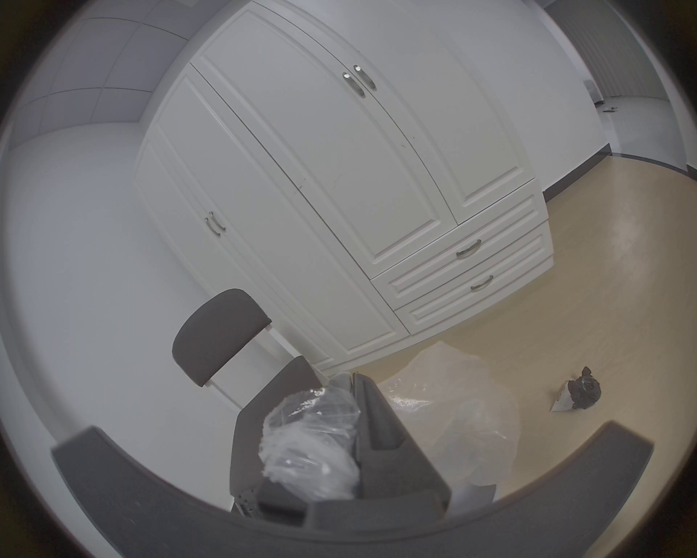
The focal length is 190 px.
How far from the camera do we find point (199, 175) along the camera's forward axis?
0.615 m

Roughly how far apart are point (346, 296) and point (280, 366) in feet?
3.068

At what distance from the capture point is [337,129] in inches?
20.25

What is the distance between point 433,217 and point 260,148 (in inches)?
26.46

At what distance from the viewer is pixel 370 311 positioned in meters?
0.833

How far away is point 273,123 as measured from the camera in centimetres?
51.3

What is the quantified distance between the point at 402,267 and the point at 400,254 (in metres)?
0.052

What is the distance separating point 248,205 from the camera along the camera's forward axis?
66.4 centimetres

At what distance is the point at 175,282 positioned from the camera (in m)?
0.940

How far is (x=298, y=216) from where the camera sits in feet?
2.193

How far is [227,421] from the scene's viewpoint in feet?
2.626

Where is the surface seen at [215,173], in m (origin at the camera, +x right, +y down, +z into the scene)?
(-0.546, -0.433, 0.609)

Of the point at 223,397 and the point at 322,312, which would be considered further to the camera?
the point at 322,312

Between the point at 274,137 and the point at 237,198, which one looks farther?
the point at 237,198

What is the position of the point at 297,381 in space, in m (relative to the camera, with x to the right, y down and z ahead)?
(-0.154, 0.310, 0.519)

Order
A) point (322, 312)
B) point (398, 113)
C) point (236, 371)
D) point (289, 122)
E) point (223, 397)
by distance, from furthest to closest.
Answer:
point (236, 371) > point (322, 312) > point (223, 397) > point (289, 122) > point (398, 113)

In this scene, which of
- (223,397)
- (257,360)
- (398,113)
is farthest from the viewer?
(257,360)

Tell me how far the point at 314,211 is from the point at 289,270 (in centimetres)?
27.4

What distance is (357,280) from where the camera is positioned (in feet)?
2.514

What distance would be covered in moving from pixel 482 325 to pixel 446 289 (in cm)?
25.0

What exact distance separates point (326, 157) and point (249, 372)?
51.75 inches

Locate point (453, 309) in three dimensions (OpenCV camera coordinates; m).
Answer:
(0.473, 0.135, 0.778)
